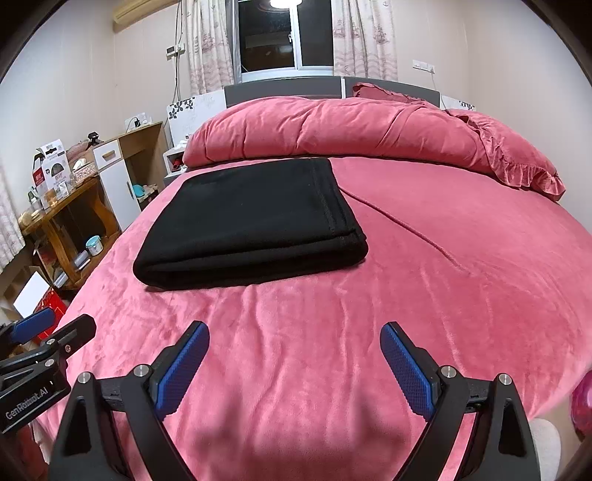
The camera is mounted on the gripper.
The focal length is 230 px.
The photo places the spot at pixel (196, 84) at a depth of one thousand three hundred eighty-seven millimetres.
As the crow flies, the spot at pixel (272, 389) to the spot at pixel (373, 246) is two hundred twenty-three millimetres.
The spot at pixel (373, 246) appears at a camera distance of three hundred two millimetres.
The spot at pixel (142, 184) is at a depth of one thousand nine hundred thirty-seven millimetres.
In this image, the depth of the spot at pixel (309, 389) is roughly one hundred seventy-one millimetres.
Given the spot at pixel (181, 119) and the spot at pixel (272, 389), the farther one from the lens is the spot at pixel (181, 119).
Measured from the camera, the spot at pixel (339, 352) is one hundred ninety-five millimetres away.
